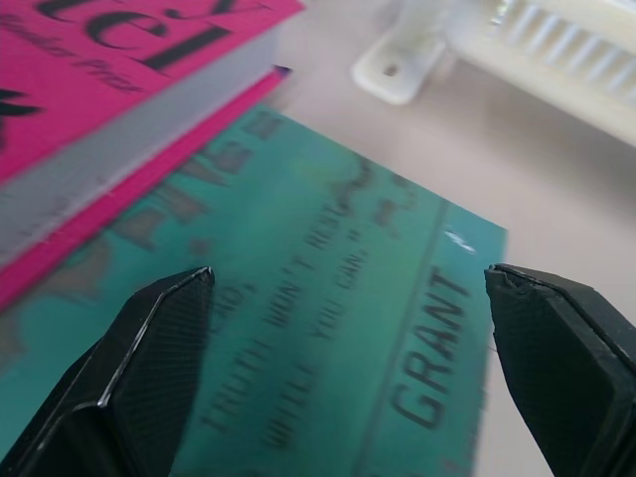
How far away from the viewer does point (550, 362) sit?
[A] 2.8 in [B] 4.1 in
[A]
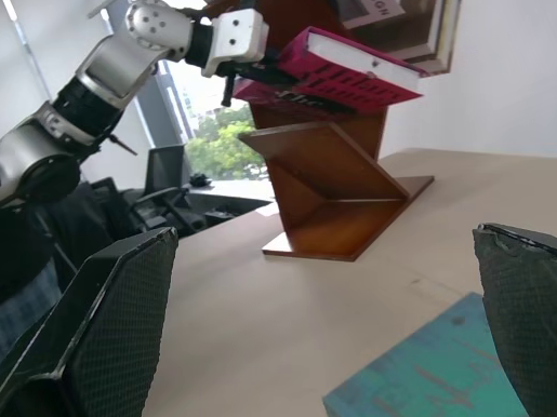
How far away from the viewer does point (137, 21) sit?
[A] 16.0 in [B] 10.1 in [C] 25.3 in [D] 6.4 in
[A]
